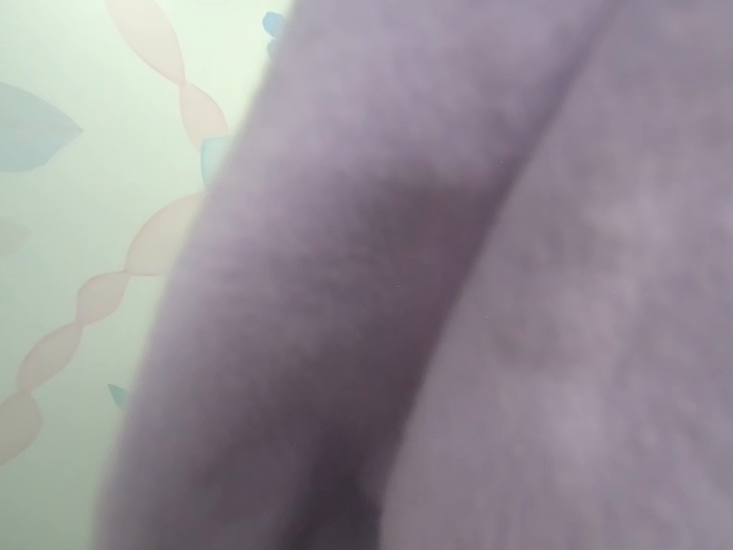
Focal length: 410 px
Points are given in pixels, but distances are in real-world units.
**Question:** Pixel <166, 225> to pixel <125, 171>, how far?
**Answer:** I get 4.4 centimeters.

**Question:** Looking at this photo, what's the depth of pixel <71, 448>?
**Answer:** Its depth is about 34.4 centimeters.

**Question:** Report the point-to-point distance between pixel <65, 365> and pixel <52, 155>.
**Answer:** It comes to 13.9 centimeters.

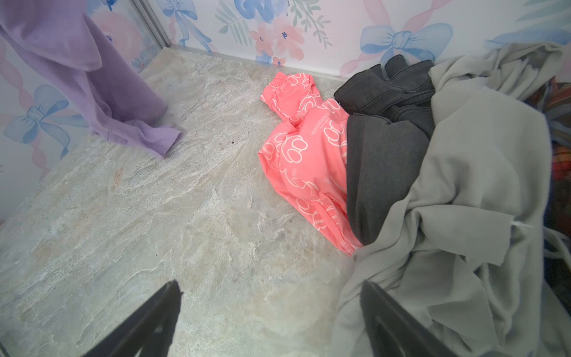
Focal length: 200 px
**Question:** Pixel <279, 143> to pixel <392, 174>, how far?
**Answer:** I get 15.8 centimeters.

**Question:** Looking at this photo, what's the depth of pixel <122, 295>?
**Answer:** Its depth is about 33.6 centimeters.

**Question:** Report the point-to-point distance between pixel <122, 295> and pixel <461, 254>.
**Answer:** It comes to 45.9 centimeters.

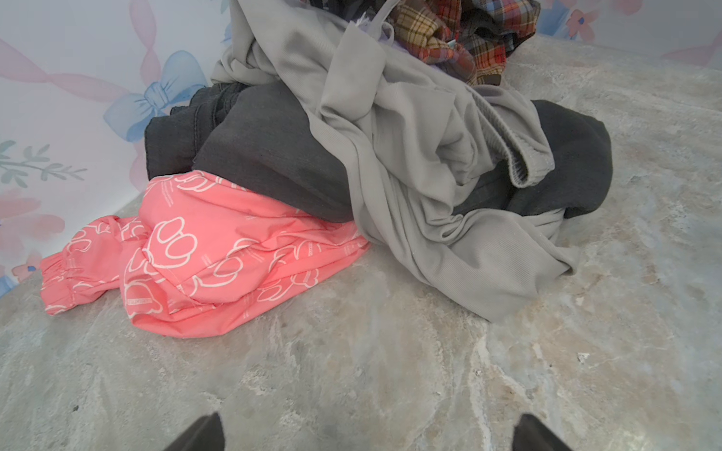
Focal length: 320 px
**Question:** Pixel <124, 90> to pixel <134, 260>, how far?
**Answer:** I get 28.3 centimeters.

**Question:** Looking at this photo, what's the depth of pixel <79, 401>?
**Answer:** Its depth is about 29.7 centimeters.

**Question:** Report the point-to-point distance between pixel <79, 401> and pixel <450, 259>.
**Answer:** It comes to 35.7 centimeters.

